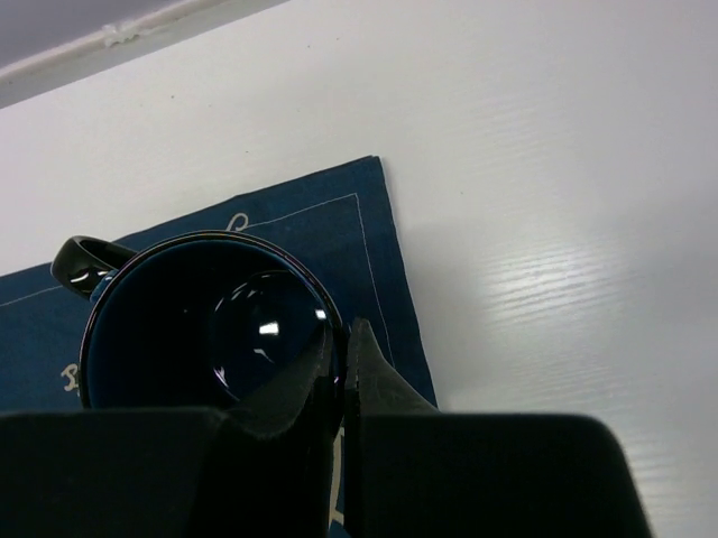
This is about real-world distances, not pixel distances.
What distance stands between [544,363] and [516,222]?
0.077m

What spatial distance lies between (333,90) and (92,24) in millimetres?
189

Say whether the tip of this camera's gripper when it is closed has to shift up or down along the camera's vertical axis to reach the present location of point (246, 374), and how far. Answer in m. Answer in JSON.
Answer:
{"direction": "down", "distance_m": 0.025}

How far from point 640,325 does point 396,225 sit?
13.7 centimetres

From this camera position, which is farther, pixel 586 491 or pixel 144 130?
pixel 144 130

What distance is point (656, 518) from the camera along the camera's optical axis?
21.5 centimetres

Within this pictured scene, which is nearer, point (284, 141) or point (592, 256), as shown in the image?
point (592, 256)

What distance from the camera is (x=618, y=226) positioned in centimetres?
23.0

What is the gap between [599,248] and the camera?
9.10 inches

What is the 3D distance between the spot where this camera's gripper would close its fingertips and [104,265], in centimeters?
8.7

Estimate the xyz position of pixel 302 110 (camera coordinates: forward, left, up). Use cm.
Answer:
(27.6, 3.7, 10.1)

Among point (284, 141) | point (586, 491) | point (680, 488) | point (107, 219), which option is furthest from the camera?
point (107, 219)

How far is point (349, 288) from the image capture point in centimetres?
25.8

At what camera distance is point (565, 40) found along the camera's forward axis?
245 mm

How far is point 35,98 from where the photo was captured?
32.7 cm

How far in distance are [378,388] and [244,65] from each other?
26.8cm

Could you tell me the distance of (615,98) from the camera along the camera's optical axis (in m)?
0.236

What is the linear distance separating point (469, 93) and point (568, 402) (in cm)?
17.8

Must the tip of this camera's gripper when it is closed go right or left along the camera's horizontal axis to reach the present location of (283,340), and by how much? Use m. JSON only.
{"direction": "left", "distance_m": 0.028}

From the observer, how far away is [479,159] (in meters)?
0.249

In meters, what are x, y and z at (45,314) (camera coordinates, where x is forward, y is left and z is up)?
(0.304, 0.219, -0.029)

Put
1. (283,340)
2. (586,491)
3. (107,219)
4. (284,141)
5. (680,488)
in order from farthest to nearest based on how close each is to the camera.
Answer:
1. (107,219)
2. (284,141)
3. (680,488)
4. (283,340)
5. (586,491)

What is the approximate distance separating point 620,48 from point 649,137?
0.052 metres

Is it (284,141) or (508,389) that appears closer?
(508,389)

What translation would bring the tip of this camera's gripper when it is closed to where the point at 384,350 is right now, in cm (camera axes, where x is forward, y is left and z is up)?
(10.0, -1.8, -2.5)

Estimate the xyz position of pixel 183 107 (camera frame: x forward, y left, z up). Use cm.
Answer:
(29.6, 12.0, 11.1)

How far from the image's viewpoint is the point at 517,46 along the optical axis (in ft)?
0.821
